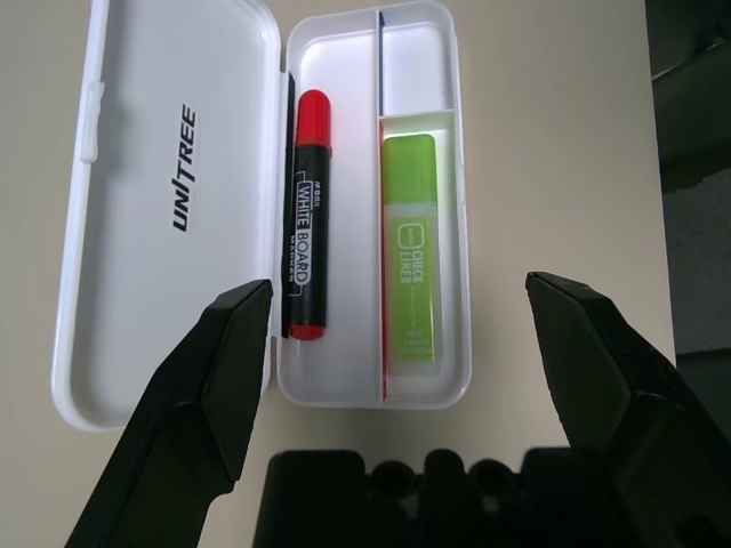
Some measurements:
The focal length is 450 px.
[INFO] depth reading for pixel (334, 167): 22.7 cm.
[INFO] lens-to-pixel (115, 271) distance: 15.5 cm.
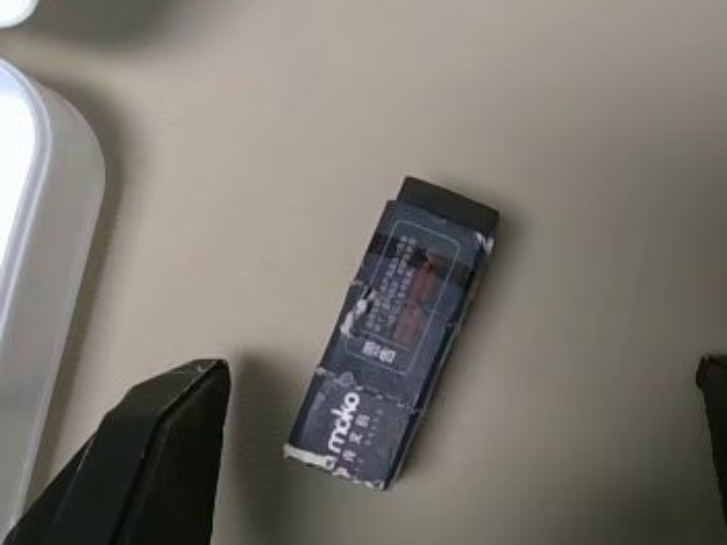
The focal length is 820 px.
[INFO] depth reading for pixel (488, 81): 12.9 cm.
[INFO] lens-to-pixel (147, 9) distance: 14.0 cm.
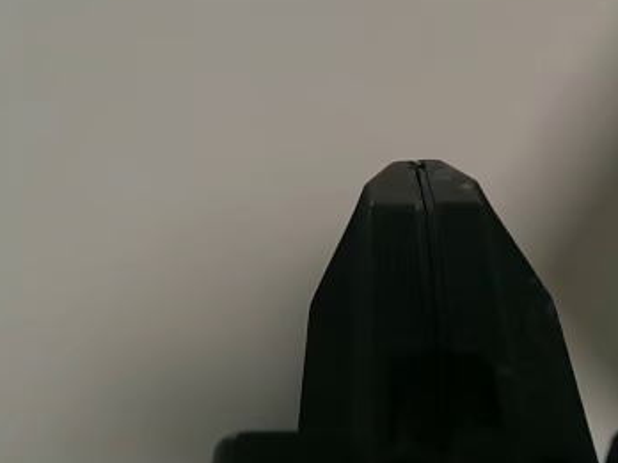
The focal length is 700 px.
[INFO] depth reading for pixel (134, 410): 17.0 cm.
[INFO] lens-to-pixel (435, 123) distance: 19.4 cm.
